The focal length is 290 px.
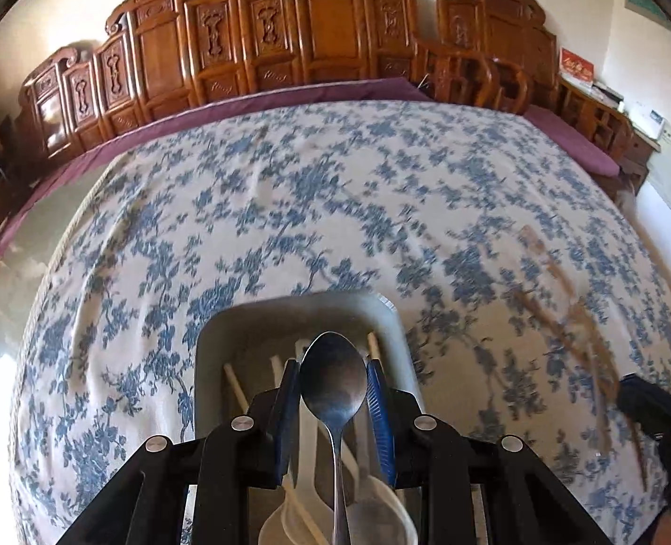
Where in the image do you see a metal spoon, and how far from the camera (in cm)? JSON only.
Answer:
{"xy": [334, 391], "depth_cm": 12.1}

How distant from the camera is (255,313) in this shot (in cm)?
17.8

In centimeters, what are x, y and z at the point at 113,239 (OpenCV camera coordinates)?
(-29.0, -5.0, 29.8)

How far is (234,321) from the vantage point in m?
0.18

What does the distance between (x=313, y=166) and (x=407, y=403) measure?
0.33 m

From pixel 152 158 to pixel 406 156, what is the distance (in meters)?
0.45

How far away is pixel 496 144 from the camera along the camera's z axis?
0.43 m

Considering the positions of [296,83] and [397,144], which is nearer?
[397,144]

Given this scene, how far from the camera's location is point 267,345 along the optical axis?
20.1 centimetres

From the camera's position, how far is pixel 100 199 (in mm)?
373

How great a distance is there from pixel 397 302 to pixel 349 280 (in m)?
0.05

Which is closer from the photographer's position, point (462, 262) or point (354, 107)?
point (462, 262)

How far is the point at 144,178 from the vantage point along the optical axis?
394mm

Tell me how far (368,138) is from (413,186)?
0.14 metres

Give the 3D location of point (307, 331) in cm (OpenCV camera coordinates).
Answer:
(-2.0, 4.2, 20.2)

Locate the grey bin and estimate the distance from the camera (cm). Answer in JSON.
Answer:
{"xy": [288, 308], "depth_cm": 18.1}

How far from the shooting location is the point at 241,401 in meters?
0.17

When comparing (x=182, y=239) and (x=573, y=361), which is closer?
(x=573, y=361)

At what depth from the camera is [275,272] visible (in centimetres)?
25.7
